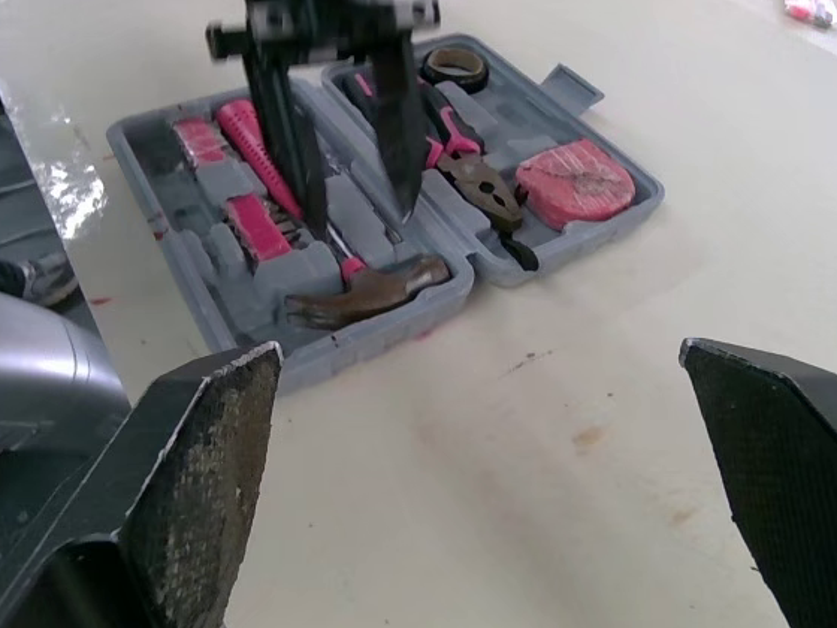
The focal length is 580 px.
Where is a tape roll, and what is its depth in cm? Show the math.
Position in the image: (458, 66)
Edge pixels: (424, 58), (489, 75)
Size in pixels = sqrt((489 - 424)^2 + (75 - 58)^2) = 67 px
True size ≈ 4.5 cm
Depth = focal length * true size / size in pixels = 580 * 4.5 / 67 = 39.0 cm
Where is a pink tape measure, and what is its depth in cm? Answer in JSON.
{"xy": [576, 181], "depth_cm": 31.7}
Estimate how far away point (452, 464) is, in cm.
23.0
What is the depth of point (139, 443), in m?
0.06
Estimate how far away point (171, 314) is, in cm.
26.5
